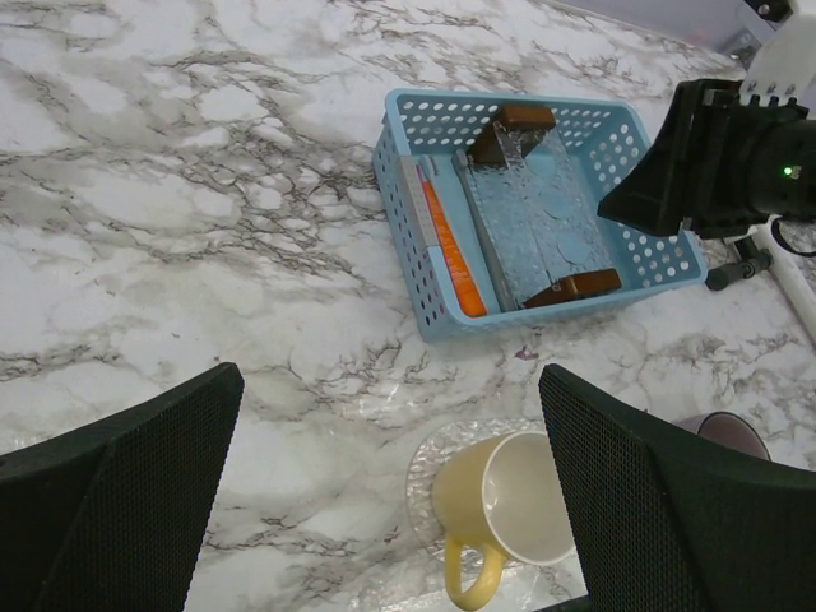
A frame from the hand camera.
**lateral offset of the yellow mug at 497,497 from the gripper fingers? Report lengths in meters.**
Right 0.08 meters.

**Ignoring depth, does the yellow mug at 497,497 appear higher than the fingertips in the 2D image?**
No.

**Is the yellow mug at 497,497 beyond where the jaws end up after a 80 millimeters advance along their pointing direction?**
No.

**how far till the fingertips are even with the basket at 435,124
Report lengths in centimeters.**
35 centimeters.

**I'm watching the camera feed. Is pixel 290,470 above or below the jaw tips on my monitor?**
Pixel 290,470 appears below the jaw tips in the shot.

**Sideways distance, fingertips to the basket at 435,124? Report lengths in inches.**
Right 1 inch.

